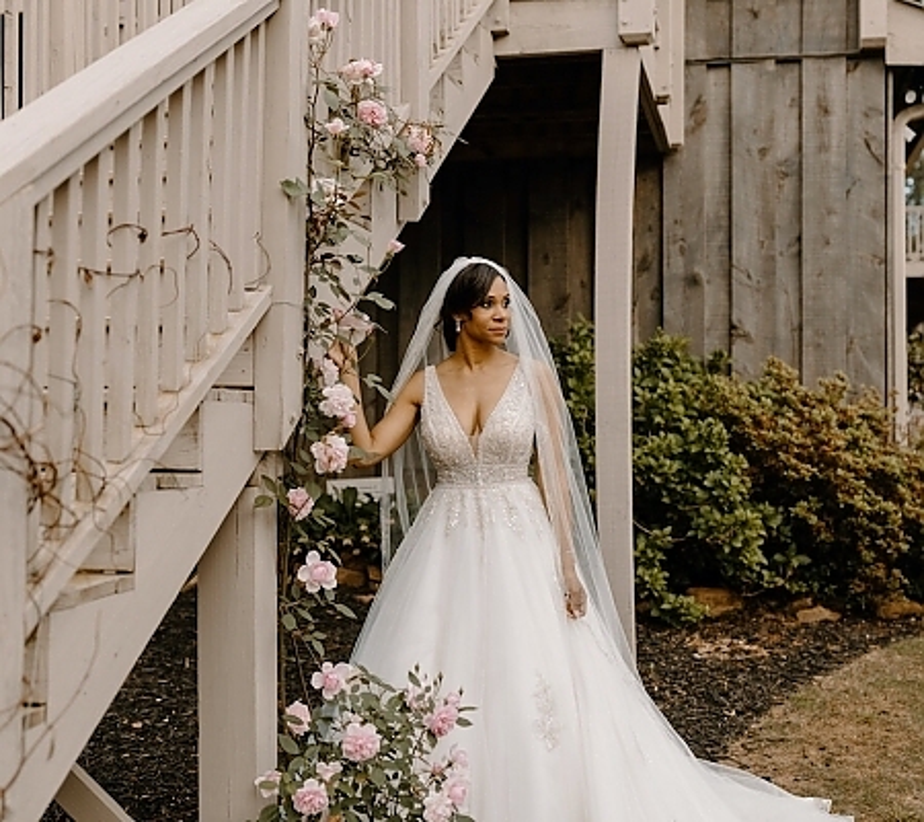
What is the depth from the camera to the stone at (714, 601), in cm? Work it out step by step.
Opposite edges: (690, 598), (741, 598)
True size across the view ≈ 29.4 cm
Apparent size = 741 − 690 = 51 px
Focal length ≈ 1190 px
Distance from the camera = focal length × true size ÷ apparent size = 1190 × 29.4 ÷ 51 = 686.0 cm
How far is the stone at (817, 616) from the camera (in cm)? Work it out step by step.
Opposite edges: (796, 620), (840, 614)
True size across the view ≈ 25.1 cm
Apparent size = √((840 − 796)² + (620 − 614)²) = 44 px
Distance from the camera = focal length × true size ÷ apparent size = 1190 × 25.1 ÷ 44 = 678.8 cm
